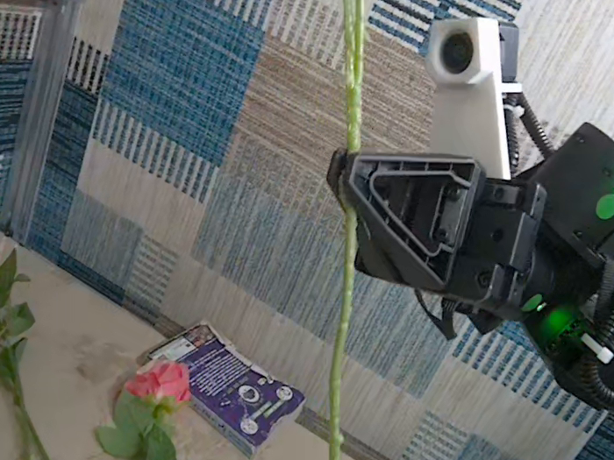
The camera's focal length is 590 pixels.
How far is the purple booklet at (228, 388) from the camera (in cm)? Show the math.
Real size ~ 19.2 cm
Opposite edges: (167, 340), (276, 426)
Size in the image = sqrt((276 - 167)**2 + (426 - 340)**2) = 139 px
Distance = focal length * real size / size in the image = 590 * 19.2 / 139 = 81.5 cm
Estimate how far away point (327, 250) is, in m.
0.824
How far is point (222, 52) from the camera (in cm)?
79.7
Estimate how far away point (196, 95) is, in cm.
82.5
